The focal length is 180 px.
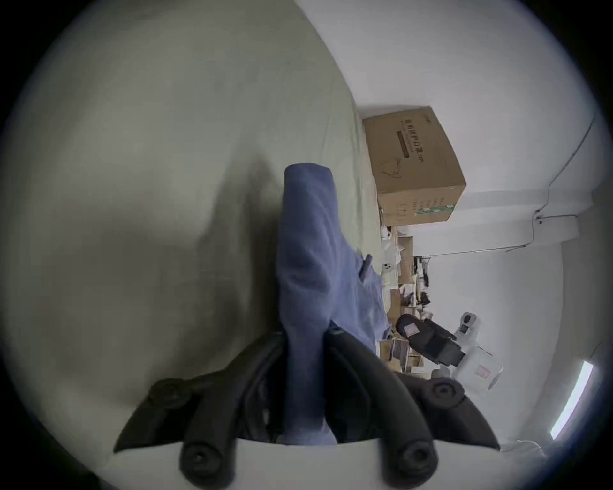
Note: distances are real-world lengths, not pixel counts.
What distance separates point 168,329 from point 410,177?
3.294 feet

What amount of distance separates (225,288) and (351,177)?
1.100ft

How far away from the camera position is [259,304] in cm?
11.0

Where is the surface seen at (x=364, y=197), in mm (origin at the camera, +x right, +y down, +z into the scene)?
(153, -129, 459)

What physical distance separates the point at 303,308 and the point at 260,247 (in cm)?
5.1

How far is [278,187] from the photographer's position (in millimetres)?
137

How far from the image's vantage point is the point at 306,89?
20.2cm

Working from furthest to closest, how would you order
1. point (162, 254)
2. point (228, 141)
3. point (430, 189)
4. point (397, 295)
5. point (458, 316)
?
point (458, 316) > point (397, 295) > point (430, 189) > point (228, 141) > point (162, 254)

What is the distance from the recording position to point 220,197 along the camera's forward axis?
0.089m

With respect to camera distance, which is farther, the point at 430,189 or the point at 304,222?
the point at 430,189

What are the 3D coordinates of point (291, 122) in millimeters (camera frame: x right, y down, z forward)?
(-16, -127, 159)

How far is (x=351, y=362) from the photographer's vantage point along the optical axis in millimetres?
62

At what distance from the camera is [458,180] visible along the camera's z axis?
650 mm

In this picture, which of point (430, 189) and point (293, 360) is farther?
point (430, 189)

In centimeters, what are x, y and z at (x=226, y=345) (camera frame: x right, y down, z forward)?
(-4.4, 5.5, 8.4)

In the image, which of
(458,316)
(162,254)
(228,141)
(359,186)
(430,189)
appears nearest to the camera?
(162,254)

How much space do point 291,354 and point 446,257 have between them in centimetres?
366.3

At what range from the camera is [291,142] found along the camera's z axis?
15.8 centimetres

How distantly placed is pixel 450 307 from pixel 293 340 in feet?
12.091

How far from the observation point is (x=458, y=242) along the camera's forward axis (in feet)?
7.322

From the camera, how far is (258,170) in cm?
11.6

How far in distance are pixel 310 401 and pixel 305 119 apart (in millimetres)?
260

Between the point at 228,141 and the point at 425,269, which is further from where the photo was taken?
the point at 425,269
